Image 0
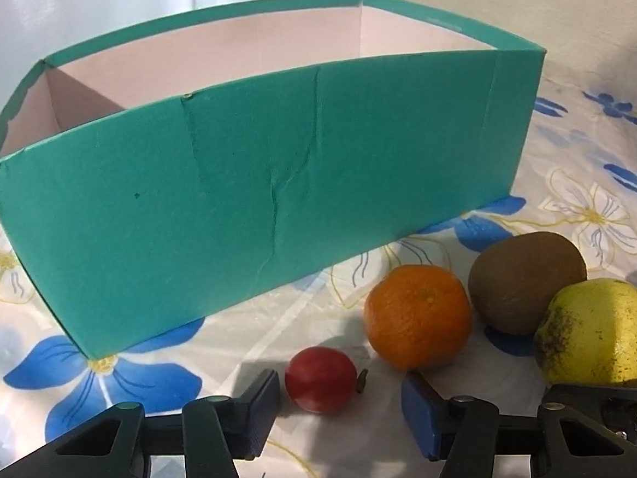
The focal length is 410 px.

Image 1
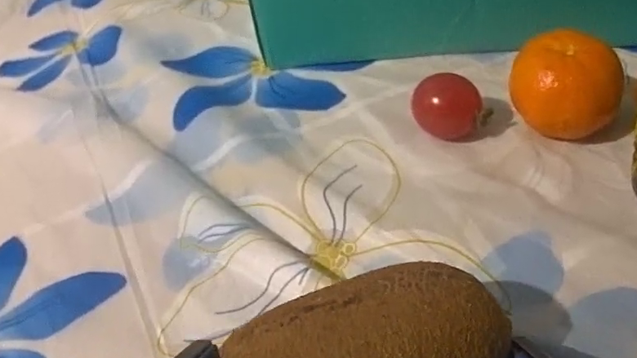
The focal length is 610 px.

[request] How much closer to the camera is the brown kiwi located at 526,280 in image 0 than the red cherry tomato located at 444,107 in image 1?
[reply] 0.064 m
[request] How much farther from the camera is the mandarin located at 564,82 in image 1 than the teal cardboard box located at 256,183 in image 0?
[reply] 0.059 m
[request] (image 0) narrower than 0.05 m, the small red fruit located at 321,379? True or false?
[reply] true
